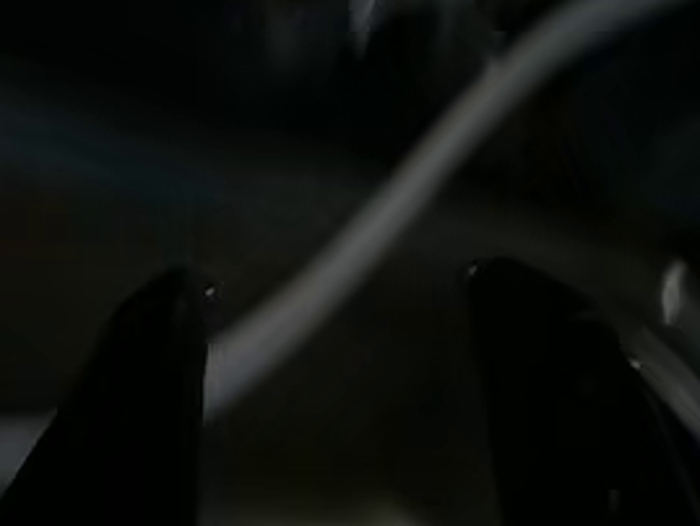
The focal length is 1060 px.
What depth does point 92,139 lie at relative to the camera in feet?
0.971

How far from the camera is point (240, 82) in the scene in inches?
13.41

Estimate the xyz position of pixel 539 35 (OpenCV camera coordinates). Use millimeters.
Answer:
(60, -73, 342)

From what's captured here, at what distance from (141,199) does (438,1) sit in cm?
10.8

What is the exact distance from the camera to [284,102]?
13.69 inches

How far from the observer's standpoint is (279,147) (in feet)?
1.135

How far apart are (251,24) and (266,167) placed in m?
0.048

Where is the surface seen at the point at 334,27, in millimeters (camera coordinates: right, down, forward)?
(-5, -79, 353)

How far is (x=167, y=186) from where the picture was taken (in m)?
0.321

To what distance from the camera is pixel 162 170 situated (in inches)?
12.44

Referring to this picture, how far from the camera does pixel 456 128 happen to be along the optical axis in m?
0.353

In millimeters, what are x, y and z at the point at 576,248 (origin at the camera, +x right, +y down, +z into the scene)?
(96, -7, 468)

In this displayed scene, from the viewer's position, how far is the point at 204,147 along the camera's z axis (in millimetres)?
321

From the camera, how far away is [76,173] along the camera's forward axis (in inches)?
11.83
